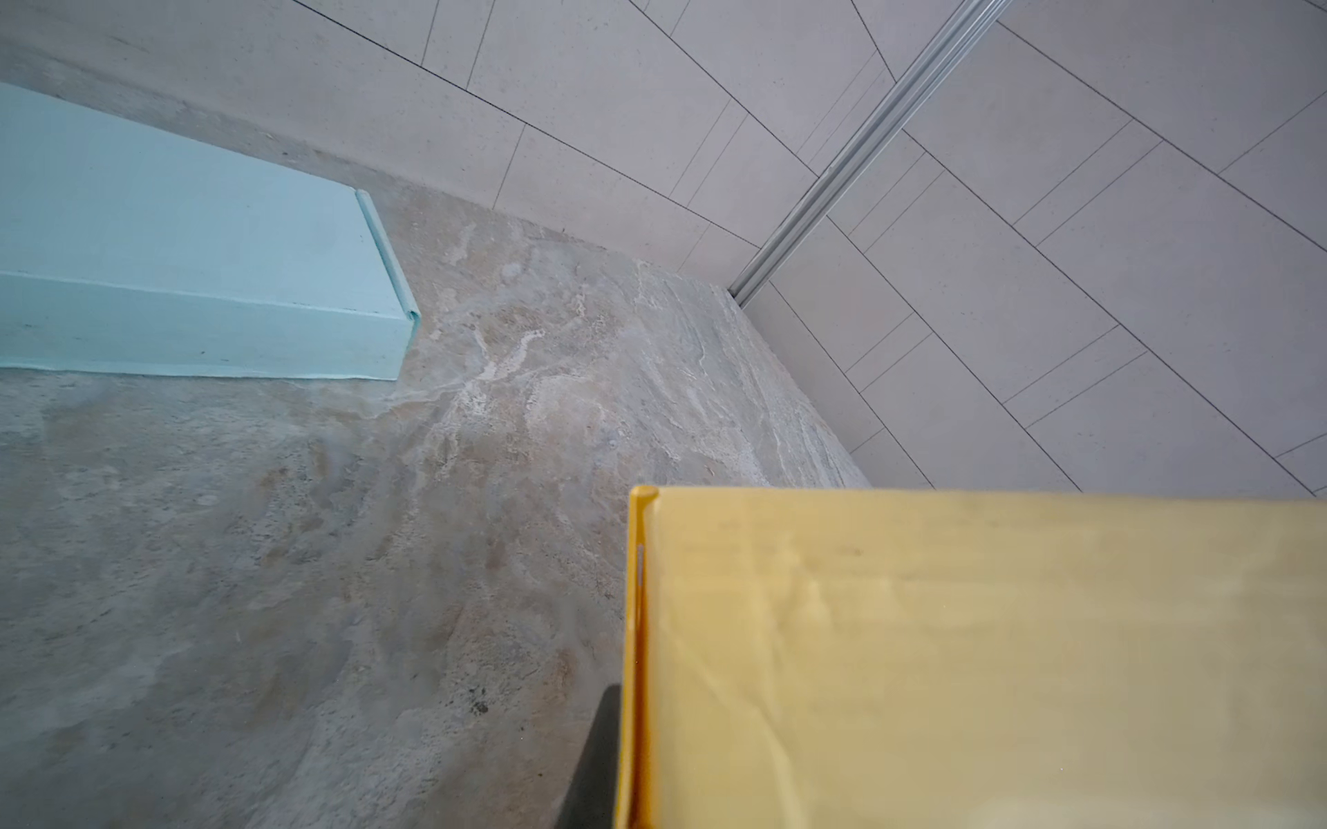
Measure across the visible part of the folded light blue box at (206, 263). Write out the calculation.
Actual size ≈ 11.2 cm
Opposite edges: (202, 376), (212, 145)
Size in the image = √((212 − 202)² + (376 − 145)²) = 231 px
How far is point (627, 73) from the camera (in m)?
0.45
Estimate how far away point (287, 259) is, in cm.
21.6
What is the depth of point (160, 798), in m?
0.13
